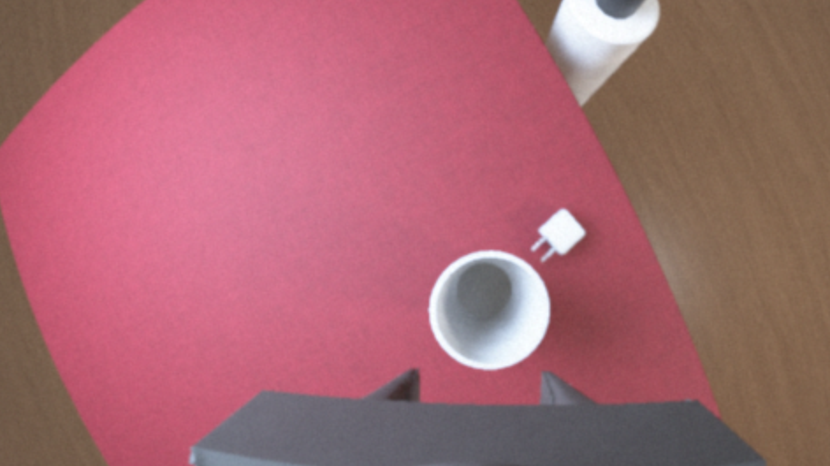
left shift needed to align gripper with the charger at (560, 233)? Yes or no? No.
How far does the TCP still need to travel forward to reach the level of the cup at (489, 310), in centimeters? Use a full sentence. Along the tool axis, the cup at (489, 310) sits beyond the tool tip by 27.1 centimeters.
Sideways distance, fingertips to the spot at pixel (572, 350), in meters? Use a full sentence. Centering the tool tip on the spot at pixel (572, 350) calls for a sideways translation of 0.083 meters to the right.
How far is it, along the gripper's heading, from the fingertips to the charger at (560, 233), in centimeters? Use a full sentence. Moving straight along its axis, the tool tip reaches the level of the charger at (560, 233) after 25.7 centimeters.
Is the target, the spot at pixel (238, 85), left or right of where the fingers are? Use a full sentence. The lateral correction needed for the spot at pixel (238, 85) is to the left.
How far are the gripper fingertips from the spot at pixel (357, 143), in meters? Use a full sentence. Distance from the claw tips to the spot at pixel (357, 143) is estimated at 0.321 meters.
